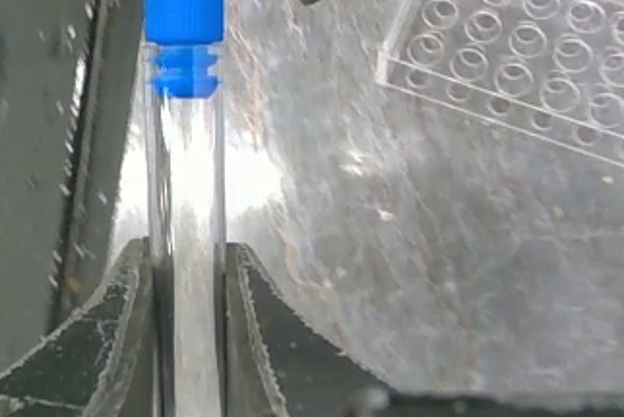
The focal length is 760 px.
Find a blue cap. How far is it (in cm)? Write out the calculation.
Position in the image: (183, 16)
Opposite edges: (146, 15), (223, 15)
Apparent size = 223 - 146 = 77 px
Real size ≈ 1.2 cm
Depth = focal length * real size / apparent size = 760 * 1.2 / 77 = 11.8 cm
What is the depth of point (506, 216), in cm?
32.9
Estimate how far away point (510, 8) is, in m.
0.355
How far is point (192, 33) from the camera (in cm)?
11.5
